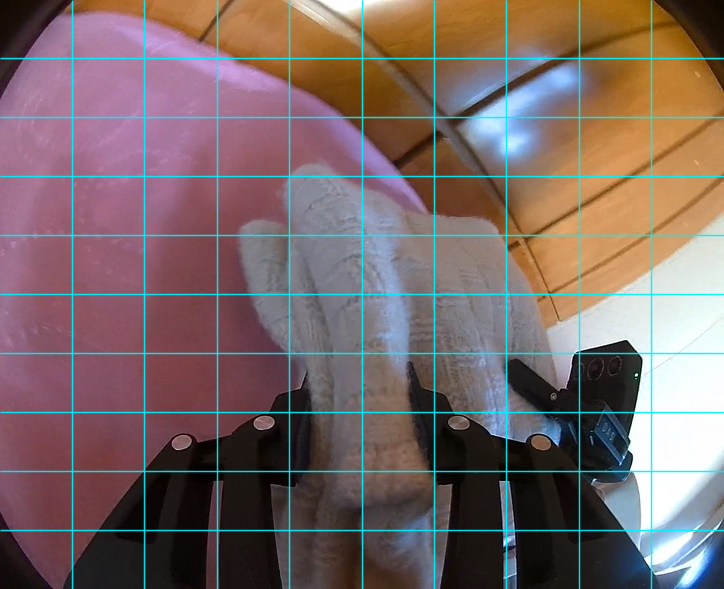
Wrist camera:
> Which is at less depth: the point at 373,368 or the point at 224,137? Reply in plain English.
Closer: the point at 373,368
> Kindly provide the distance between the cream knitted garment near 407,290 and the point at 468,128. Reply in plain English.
It comes to 44.6 cm.
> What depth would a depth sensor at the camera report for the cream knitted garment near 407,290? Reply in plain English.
Roughly 12.6 cm from the viewpoint.
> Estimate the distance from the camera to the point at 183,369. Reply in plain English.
It's 11.0 cm away.
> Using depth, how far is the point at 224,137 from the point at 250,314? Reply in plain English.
roughly 16.0 cm
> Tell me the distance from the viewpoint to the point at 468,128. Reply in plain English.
Approximately 40.1 cm.
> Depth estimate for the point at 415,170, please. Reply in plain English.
Depth: 47.7 cm.
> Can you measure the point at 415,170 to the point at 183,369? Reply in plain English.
50.0 cm
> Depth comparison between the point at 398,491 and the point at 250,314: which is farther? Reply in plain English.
The point at 250,314.
